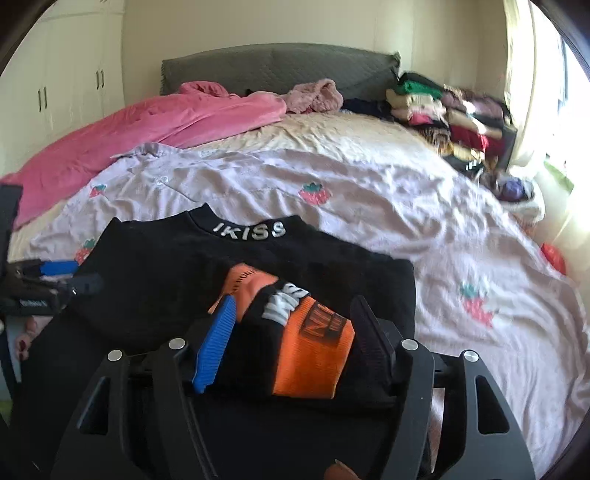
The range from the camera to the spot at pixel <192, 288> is 201 mm.
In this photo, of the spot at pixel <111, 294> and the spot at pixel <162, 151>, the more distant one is the spot at pixel <162, 151>.
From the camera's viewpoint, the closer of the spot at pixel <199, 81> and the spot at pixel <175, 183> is the spot at pixel <175, 183>.
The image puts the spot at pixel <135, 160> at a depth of 564 mm.
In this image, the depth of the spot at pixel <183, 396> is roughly 46 mm.
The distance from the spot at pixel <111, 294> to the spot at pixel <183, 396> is 203 mm.
